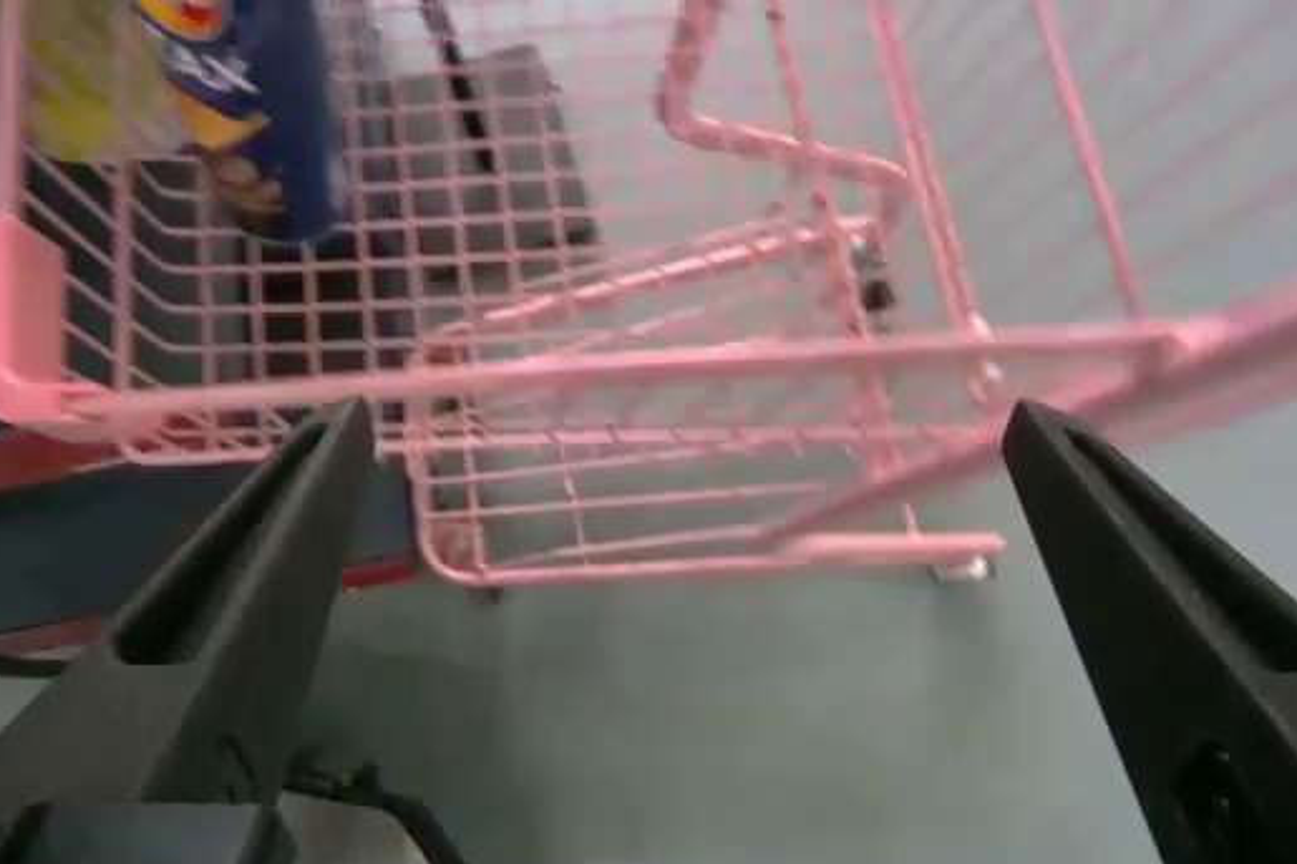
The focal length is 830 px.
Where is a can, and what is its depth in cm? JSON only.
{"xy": [240, 49], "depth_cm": 28.2}
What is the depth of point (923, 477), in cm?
37.1
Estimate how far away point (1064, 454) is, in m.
0.104
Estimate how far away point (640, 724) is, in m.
0.932
